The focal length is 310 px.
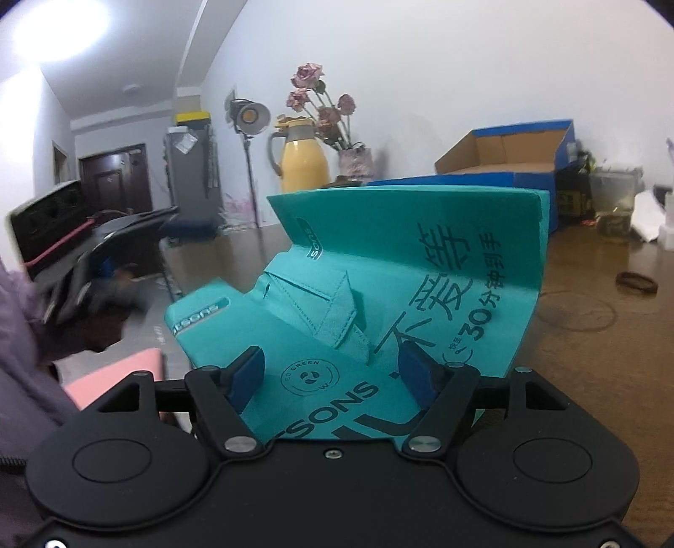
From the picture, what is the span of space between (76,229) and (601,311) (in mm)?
461

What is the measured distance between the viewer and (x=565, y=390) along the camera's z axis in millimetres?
118

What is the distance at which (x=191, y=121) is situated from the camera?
3094 mm

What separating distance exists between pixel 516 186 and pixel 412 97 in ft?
2.477

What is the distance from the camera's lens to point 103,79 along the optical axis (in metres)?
2.540

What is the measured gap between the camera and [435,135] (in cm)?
89.2

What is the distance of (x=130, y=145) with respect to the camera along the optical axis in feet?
12.254

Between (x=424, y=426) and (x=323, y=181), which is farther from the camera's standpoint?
(x=323, y=181)

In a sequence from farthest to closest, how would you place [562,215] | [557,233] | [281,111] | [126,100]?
1. [126,100]
2. [281,111]
3. [562,215]
4. [557,233]

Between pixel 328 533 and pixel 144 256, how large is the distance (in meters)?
0.276

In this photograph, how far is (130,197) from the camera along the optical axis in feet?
12.725

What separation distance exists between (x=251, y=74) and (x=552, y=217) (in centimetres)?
222.2

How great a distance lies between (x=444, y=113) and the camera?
830 millimetres

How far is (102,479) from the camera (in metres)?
0.038

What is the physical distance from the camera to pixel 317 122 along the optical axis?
3.260 ft

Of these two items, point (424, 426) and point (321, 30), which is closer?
point (424, 426)

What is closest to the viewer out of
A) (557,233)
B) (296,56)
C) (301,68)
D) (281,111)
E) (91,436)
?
(91,436)

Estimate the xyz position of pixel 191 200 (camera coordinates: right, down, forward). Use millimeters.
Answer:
(-1582, -881, 3201)

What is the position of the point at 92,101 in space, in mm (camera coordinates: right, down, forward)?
(-3427, -2537, 2955)

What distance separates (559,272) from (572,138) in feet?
1.499

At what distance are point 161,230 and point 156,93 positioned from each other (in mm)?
4775

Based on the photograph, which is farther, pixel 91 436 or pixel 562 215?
pixel 562 215

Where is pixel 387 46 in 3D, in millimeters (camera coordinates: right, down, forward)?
(196, -838, 895)
